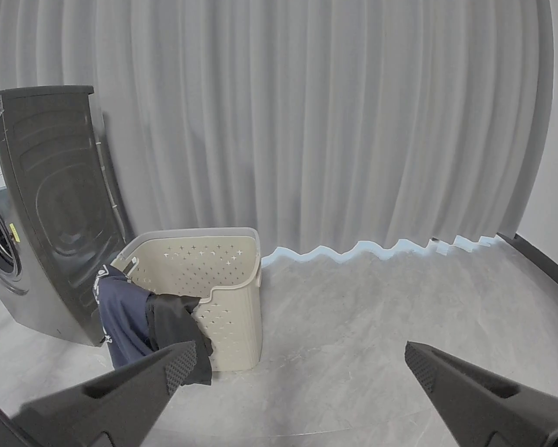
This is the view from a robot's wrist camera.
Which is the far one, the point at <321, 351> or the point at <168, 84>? That's the point at <168, 84>.
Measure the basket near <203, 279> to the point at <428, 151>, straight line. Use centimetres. Estimated: 105.9 cm.
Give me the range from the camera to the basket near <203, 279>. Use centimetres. 71.6 cm from the camera.
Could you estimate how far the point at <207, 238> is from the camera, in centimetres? Roughly 64.9 cm.
